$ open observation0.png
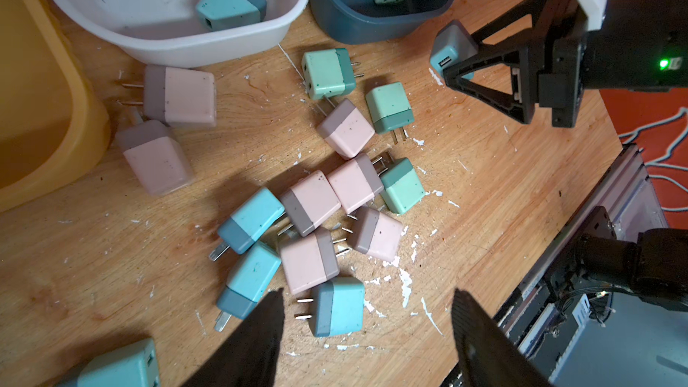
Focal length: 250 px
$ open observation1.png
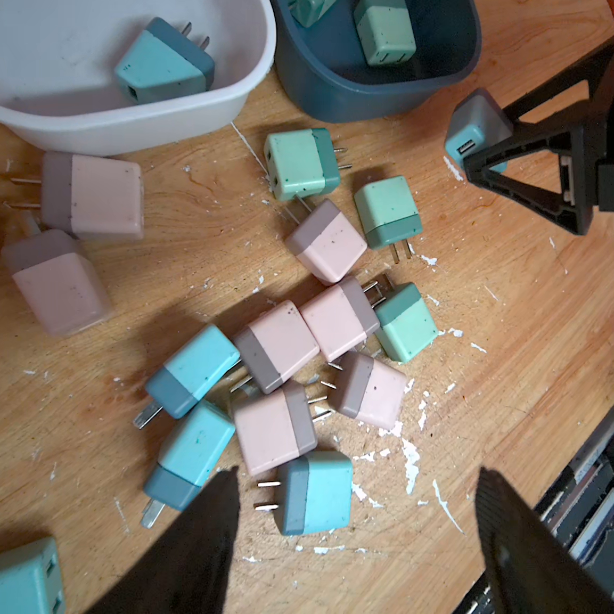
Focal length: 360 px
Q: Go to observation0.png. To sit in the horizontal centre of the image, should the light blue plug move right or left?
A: Right
